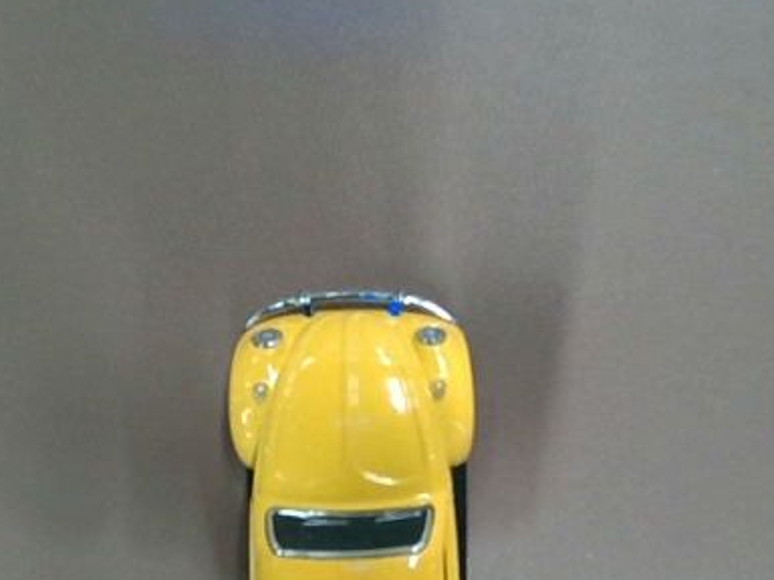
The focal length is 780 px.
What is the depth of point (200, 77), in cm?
15.1
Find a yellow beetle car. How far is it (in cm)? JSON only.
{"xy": [349, 544], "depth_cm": 13.8}
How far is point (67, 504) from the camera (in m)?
0.161
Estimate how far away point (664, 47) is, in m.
0.155
